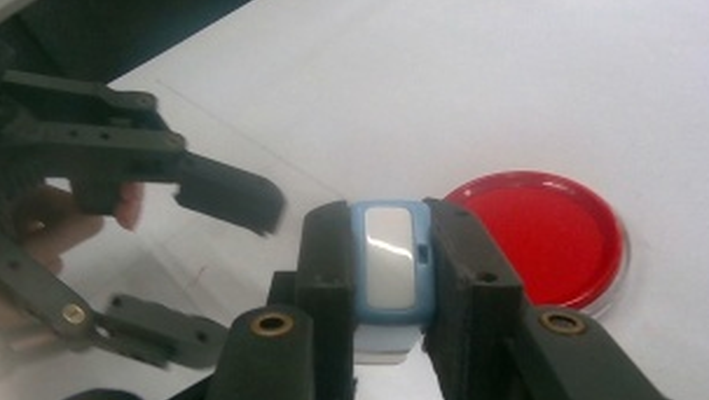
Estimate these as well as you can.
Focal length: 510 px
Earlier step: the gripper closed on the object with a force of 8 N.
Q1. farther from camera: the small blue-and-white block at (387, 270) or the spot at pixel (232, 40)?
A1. The spot at pixel (232, 40)

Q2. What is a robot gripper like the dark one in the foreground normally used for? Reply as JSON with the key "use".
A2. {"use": "grasping and holding objects"}

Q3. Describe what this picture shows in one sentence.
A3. A dark gripper holds a small blue and white object above a white surface, with a round red item to the right and another dark gripper with part of a hand behind it on the left.

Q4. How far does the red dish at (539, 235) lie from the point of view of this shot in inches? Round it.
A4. 8 inches

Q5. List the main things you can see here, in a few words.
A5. Two dark grippers, blue-and-white object, round red item, part of a hand, white surface

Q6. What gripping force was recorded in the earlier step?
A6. The recorded gripping force was 8 N.

